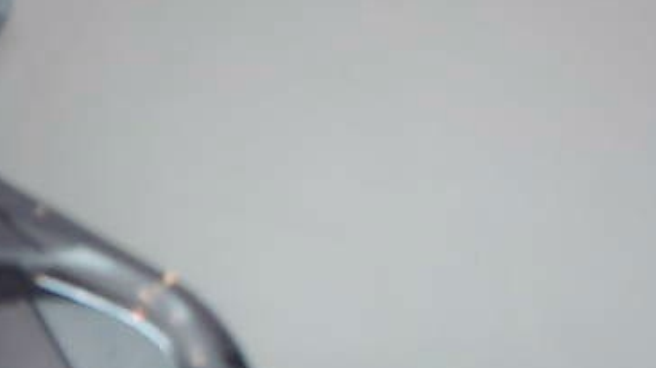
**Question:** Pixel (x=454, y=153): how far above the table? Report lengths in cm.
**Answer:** ~0.0 centimeters.

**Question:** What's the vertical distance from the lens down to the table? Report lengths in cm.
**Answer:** ~14.5 centimeters.

